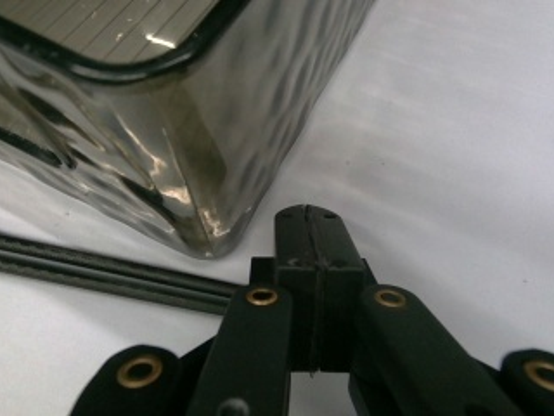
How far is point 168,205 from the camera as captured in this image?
8.0 cm

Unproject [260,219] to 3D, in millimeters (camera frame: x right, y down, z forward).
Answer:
(-5, 4, 120)

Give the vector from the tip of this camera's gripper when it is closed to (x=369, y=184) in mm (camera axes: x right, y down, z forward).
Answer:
(25, -14, 13)

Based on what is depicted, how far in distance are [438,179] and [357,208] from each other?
1.19 inches

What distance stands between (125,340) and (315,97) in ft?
0.324

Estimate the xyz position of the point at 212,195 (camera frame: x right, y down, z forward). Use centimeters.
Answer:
(-1.4, -0.3, 7.9)

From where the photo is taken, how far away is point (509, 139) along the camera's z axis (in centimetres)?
13.4

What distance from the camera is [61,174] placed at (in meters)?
0.099

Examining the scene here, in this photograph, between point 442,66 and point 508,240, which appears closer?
point 508,240

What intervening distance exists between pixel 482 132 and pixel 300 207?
0.072 m

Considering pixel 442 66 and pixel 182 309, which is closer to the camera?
pixel 182 309

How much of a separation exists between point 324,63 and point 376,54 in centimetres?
3.9

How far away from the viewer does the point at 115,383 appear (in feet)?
0.168

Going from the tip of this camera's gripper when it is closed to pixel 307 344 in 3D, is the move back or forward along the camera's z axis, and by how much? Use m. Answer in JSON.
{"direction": "back", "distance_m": 0.039}

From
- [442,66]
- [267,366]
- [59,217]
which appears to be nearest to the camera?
[267,366]

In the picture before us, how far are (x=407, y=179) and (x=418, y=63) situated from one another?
0.053m

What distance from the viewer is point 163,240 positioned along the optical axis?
4.31 inches

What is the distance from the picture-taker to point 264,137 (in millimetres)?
94

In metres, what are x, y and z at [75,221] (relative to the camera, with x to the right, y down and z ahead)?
(-0.064, 0.004, 0.117)

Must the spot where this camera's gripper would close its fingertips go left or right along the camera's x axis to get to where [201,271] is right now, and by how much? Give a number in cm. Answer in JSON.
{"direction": "left", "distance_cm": 2.8}

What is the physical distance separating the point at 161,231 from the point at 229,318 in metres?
0.048

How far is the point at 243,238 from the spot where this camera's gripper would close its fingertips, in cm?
1.7

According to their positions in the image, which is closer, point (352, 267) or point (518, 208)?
point (352, 267)

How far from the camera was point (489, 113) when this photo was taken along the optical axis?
0.139 metres

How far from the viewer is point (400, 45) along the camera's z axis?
0.497 ft

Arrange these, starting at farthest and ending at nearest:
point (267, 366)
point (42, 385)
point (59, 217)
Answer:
1. point (59, 217)
2. point (42, 385)
3. point (267, 366)

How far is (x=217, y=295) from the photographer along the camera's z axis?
104mm
